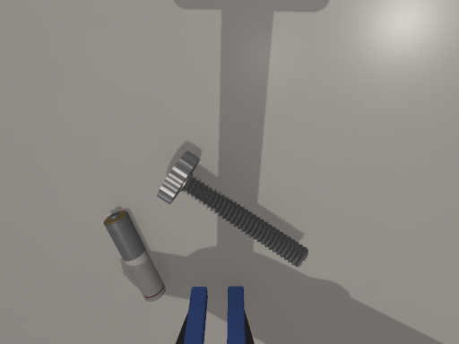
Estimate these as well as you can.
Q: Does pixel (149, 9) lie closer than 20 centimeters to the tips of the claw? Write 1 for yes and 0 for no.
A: 1
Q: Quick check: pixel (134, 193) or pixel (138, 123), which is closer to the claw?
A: pixel (134, 193)
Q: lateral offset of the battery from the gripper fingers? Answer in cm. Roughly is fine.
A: left: 4 centimeters
